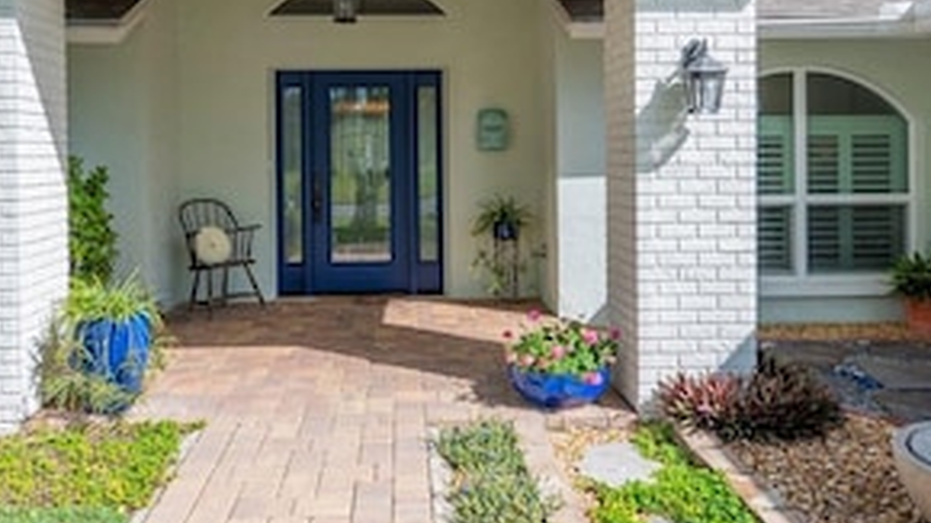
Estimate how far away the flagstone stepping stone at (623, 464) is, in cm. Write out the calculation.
Edge pixels: (580, 474), (656, 462)
Physical size ≈ 37.5 cm
Size in pixels = √((656 - 580)² + (474 - 462)²) = 77 px
Focal length ≈ 830 px
Distance = focal length × physical size / size in pixels = 830 × 37.5 / 77 = 404.2 cm
